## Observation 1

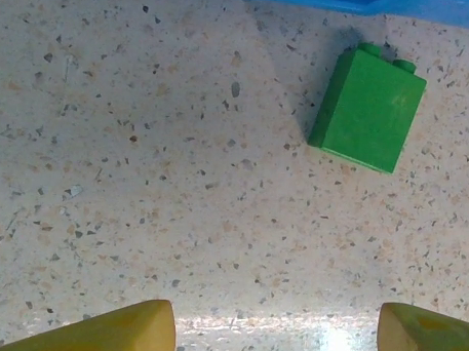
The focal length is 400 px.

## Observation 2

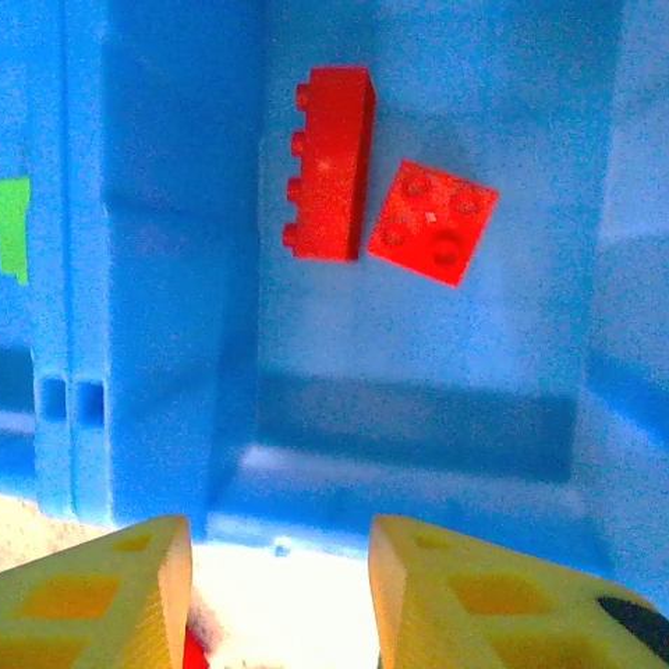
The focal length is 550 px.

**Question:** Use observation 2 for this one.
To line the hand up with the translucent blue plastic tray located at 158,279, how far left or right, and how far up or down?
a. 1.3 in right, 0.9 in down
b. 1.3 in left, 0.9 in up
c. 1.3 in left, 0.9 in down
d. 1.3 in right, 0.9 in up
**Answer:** b

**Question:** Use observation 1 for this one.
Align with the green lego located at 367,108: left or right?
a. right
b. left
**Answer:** a

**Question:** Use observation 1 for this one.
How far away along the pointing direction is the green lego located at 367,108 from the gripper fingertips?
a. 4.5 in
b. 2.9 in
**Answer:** b

